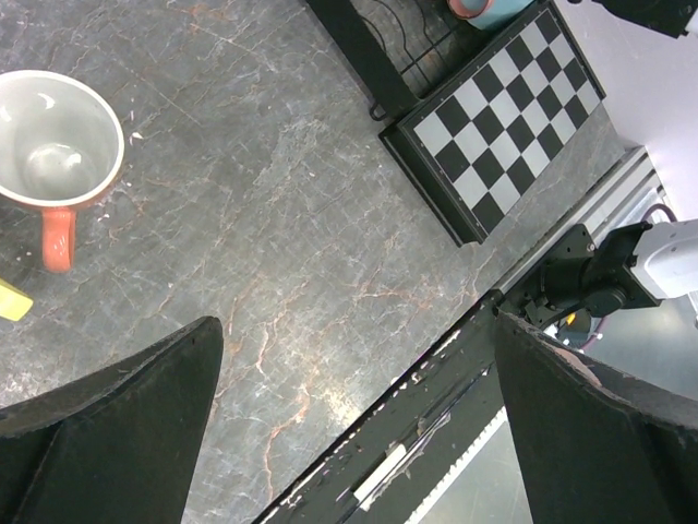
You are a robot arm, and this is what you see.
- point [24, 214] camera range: 36.1 centimeters
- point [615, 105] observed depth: 70.9 centimeters
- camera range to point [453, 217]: 51.6 centimeters
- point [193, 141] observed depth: 42.0 centimeters
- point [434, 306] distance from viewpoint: 52.1 centimeters
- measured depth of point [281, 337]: 44.2 centimeters
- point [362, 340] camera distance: 48.0 centimeters
